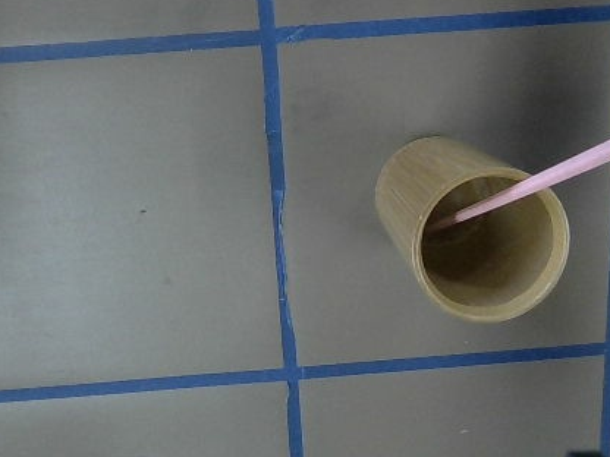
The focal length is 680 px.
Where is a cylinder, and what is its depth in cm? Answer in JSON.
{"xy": [490, 267], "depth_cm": 41.1}
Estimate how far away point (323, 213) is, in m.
0.47
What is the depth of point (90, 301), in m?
0.48
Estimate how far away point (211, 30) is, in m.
0.44
